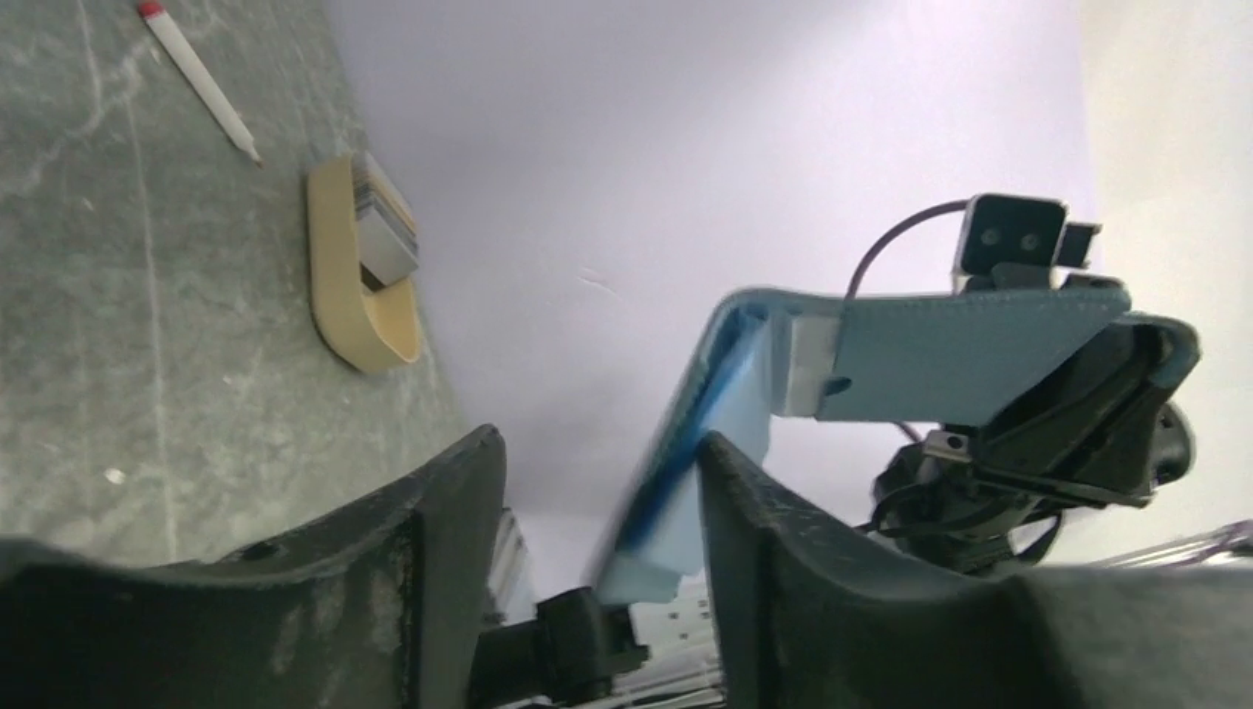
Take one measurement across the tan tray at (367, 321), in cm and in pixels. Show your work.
Physical size ≈ 17.8 cm
Edges: (325, 163), (382, 369)
Apparent size = √((382 - 325)² + (369 - 163)²) = 214 px
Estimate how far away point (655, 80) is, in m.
0.764
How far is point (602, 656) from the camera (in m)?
0.509
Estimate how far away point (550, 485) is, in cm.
83.5
